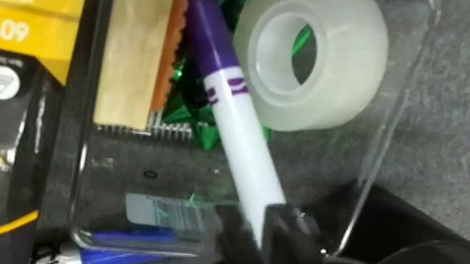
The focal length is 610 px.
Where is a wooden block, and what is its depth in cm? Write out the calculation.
Position in the image: (143, 0)
Edges: (105, 42), (161, 52)
Size in pixels = sqrt((161 - 105)^2 + (52 - 42)^2) = 57 px
Real size: about 1.9 cm
Depth = focal length * real size / size in pixels = 610 * 1.9 / 57 = 20.3 cm
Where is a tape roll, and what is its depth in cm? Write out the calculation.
Position in the image: (305, 0)
Edges: (245, 73), (386, 25)
Size in pixels = sqrt((386 - 245)^2 + (73 - 25)^2) = 149 px
Real size: about 5.0 cm
Depth = focal length * real size / size in pixels = 610 * 5.0 / 149 = 20.5 cm
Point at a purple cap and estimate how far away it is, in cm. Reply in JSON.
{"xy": [209, 37], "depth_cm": 21.5}
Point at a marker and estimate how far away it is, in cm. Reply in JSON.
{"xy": [253, 172], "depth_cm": 20.8}
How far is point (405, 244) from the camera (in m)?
0.25
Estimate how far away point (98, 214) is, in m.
0.23
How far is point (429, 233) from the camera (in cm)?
25.6
